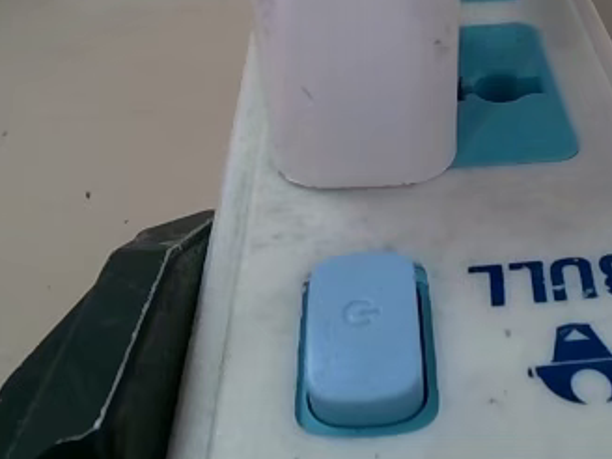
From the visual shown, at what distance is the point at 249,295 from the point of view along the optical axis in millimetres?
80

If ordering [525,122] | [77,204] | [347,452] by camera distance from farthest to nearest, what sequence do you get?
[77,204] → [525,122] → [347,452]

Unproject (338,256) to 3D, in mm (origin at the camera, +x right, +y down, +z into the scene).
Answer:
(4, 3, 78)

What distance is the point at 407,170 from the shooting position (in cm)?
8.6

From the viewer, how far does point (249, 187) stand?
9.1 cm

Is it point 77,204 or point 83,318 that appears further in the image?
point 77,204

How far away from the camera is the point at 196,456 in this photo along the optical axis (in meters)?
0.068

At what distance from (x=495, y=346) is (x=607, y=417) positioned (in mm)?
12

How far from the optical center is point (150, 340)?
71 mm

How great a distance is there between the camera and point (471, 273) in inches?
3.04

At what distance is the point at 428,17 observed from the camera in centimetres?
7.5

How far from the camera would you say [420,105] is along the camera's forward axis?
0.081 m

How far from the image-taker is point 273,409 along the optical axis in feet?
0.229

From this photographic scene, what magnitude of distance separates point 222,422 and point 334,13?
0.041 metres

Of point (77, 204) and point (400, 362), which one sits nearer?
point (400, 362)

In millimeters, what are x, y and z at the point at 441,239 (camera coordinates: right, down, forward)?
(15, 1, 81)

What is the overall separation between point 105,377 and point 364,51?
4.0 centimetres

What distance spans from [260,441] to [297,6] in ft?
0.138

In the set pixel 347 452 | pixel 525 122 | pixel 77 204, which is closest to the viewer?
pixel 347 452

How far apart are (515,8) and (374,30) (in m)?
0.048

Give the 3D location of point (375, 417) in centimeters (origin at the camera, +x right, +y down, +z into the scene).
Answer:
(0.6, 1.7, 6.7)
